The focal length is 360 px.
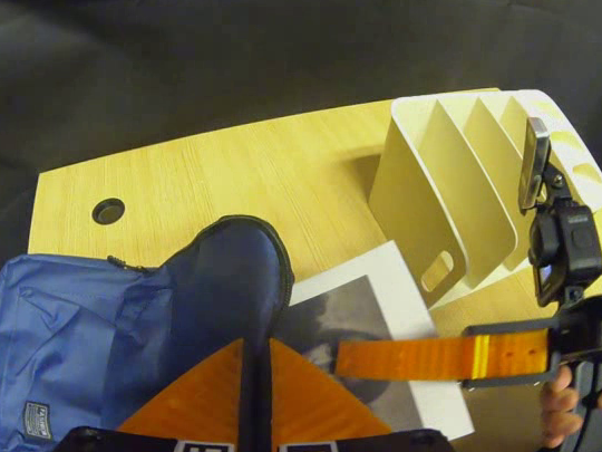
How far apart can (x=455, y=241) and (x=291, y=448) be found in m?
0.343

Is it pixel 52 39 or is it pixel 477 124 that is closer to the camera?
pixel 52 39

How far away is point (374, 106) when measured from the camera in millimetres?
713

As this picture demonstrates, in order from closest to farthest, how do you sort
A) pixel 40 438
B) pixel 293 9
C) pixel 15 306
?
pixel 40 438
pixel 15 306
pixel 293 9

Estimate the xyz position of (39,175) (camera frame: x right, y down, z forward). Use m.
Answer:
(-0.490, -0.102, 0.536)

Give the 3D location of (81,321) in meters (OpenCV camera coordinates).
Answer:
(-0.212, 0.114, 0.295)

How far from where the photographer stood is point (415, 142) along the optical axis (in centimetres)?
49.6

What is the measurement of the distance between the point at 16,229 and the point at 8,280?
1.189 feet

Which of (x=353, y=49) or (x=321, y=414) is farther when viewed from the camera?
(x=353, y=49)

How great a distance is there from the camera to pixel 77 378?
0.862 ft

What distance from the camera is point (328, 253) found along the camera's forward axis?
0.509 metres

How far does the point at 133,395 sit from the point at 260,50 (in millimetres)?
537

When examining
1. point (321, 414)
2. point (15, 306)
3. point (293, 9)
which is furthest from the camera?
point (293, 9)

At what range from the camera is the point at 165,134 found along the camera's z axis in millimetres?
583

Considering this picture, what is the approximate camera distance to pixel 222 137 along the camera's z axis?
630mm

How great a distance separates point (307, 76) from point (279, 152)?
0.163m

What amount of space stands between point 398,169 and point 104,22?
44.2 centimetres

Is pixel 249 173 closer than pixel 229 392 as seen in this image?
No

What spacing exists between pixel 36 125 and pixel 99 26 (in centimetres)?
22.0

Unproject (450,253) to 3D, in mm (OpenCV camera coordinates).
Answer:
(172, 38, 383)

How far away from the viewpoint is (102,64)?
0.394 metres

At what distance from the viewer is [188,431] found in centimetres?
7.9

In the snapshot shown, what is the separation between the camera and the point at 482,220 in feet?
1.355
